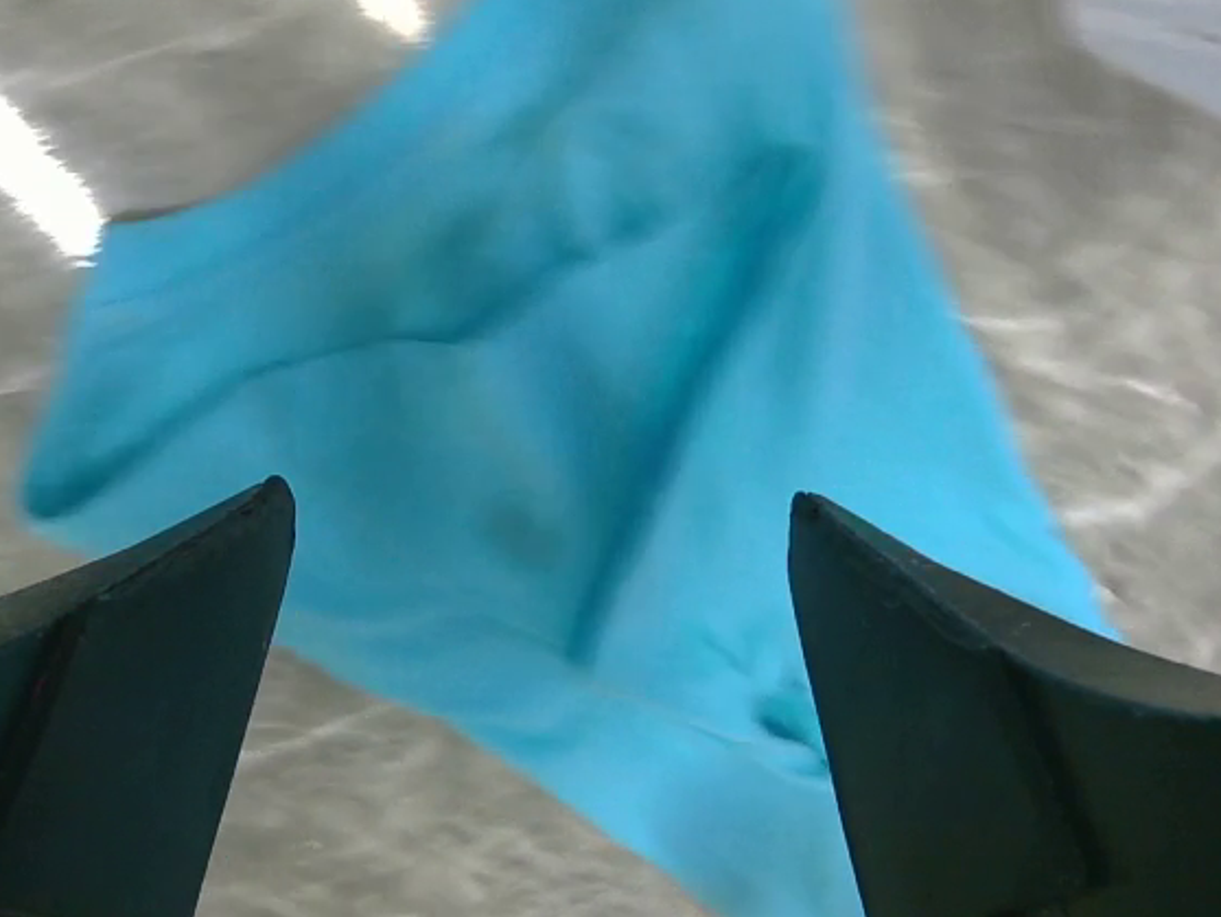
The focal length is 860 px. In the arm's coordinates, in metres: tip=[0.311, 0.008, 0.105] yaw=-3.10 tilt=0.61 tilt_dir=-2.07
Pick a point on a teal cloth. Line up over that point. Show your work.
Teal cloth: pixel (598, 296)
Going straight down, the gripper lands at: (437, 352)
Offset right in the image ≈ 0.045 m
Offset up in the image ≈ 0.013 m
Image right, in the arm's axes = (cos(yaw), sin(yaw)) = (cos(-3.10), sin(-3.10)) = (-0.999, -0.042)
Image up, in the arm's axes = (-sin(yaw), cos(yaw)) = (0.042, -0.999)
Move = offset right × image right + offset up × image up = 0.045 × (-0.999, -0.042) + 0.013 × (0.042, -0.999) = (-0.044, -0.015) m
New position = tip + move = (0.311, 0.008) + (-0.044, -0.015) = (0.267, -0.007) m
Length of the move = √((-0.044)² + (-0.015)²) = 0.046 m
Already lined up (within 0.02 m)? 0.046 ≥ 0.02, so no
